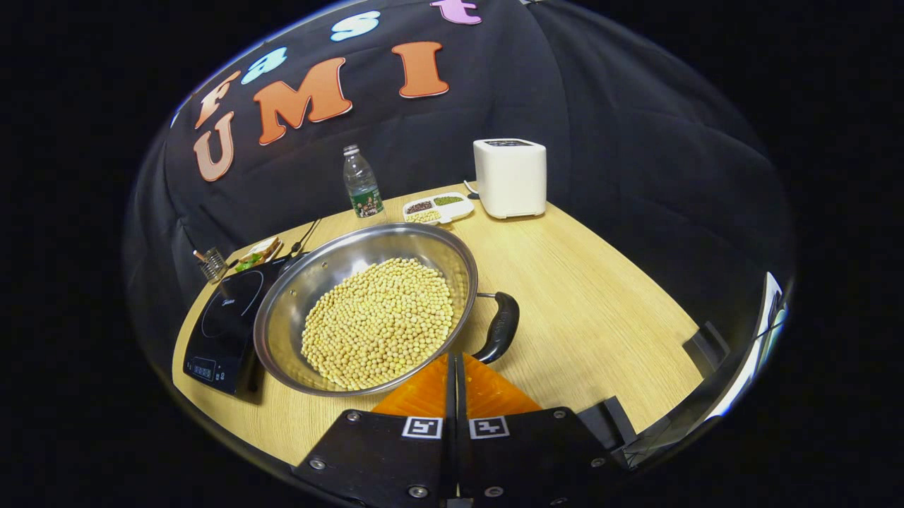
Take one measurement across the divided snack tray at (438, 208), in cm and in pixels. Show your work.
True span ≈ 16.6 cm
Edges: (403, 216), (472, 203)
Span in pixels = √((472 - 403)² + (216 - 203)²) = 70 px
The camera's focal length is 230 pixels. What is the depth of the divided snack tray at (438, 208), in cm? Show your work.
Distance = focal length · true span / span in pixels = 230 · 16.6 / 70 = 54.5 cm
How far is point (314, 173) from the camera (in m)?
0.619
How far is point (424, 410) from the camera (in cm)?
7.8
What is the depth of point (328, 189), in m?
0.672
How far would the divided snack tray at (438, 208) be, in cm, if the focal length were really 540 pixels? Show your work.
Distance = focal length · true span / span in pixels = 540 · 16.6 / 70 = 128.1 cm
